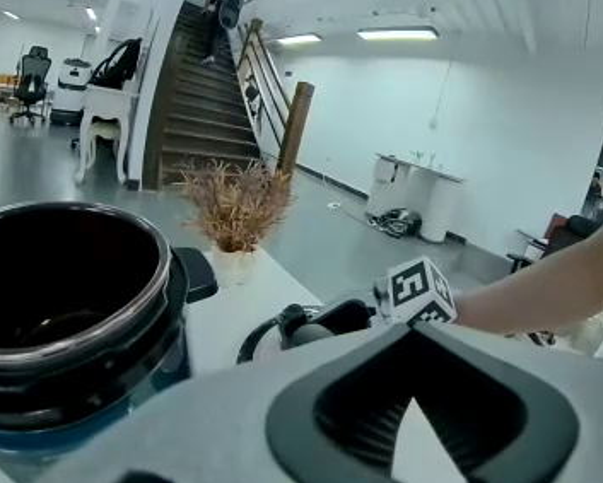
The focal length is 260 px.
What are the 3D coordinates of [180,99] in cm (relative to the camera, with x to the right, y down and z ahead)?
(-164.8, -169.3, 309.7)

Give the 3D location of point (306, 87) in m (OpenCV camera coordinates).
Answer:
(-0.036, -1.670, 2.607)

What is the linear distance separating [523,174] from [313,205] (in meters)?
2.376

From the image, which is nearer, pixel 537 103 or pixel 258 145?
pixel 537 103

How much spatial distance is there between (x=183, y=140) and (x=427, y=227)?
291.8 cm

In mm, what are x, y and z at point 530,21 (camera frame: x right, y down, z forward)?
(1779, -1899, 1096)

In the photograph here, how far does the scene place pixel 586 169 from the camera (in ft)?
4.521

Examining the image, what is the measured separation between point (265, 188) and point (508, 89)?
9.787ft

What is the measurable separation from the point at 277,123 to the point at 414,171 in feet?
6.465

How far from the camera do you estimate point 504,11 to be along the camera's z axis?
136.4 centimetres

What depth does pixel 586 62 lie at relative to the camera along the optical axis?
1094mm

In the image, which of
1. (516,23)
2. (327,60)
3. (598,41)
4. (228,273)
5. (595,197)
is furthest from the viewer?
(327,60)

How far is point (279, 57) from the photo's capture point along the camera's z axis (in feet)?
16.790

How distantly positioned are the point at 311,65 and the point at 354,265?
4.185 meters

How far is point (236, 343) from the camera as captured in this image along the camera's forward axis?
0.447 meters

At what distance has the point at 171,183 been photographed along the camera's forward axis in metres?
2.683

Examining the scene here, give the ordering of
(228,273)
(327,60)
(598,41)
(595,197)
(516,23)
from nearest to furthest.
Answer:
(228,273) < (598,41) < (516,23) < (595,197) < (327,60)

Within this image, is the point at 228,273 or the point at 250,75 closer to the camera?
the point at 228,273

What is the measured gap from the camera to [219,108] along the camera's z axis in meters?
3.427

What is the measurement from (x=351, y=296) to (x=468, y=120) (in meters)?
2.957

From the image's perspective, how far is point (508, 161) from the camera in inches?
78.74

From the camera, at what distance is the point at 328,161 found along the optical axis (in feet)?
13.484

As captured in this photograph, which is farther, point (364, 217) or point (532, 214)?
point (364, 217)
